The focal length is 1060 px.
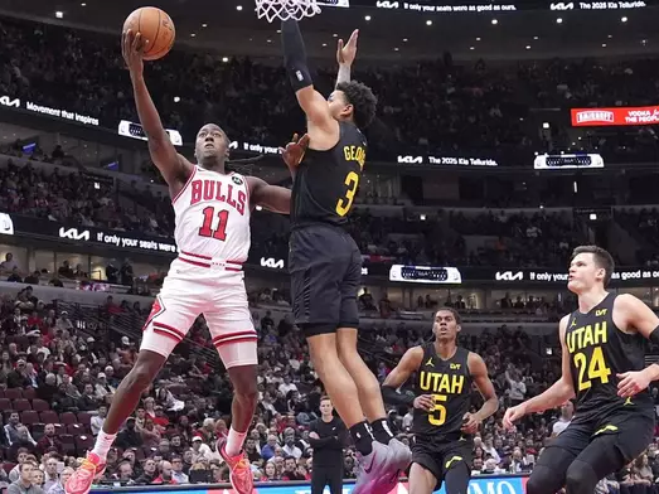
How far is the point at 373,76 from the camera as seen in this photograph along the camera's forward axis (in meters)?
49.9

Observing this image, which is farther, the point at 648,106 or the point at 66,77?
the point at 648,106

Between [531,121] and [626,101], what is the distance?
14.8 feet

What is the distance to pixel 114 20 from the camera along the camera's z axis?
45824mm

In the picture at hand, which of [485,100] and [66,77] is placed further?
[485,100]

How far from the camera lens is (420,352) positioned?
36.7 ft

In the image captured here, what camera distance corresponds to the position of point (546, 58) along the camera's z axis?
53.1 m

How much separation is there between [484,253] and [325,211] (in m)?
39.2

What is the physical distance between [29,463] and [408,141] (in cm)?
3508

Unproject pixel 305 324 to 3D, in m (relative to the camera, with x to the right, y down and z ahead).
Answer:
(-0.18, 0.58, 7.88)

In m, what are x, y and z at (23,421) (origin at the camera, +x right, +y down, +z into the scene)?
(-5.97, 3.40, 20.53)

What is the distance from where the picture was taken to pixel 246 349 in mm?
8732

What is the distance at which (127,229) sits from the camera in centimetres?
3795

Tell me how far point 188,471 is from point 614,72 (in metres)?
39.1

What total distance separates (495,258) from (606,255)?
37.9 metres

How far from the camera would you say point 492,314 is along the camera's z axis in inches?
1845

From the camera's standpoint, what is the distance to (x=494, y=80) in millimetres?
52419

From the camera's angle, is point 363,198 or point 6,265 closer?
point 6,265

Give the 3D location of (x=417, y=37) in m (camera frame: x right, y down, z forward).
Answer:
(4.20, -10.00, 50.45)

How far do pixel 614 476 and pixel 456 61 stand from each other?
3449 cm

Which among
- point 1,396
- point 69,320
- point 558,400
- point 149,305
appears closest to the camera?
point 558,400

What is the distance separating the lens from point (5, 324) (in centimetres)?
2668

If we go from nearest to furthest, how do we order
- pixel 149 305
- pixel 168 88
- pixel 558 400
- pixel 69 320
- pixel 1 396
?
1. pixel 558 400
2. pixel 1 396
3. pixel 69 320
4. pixel 149 305
5. pixel 168 88
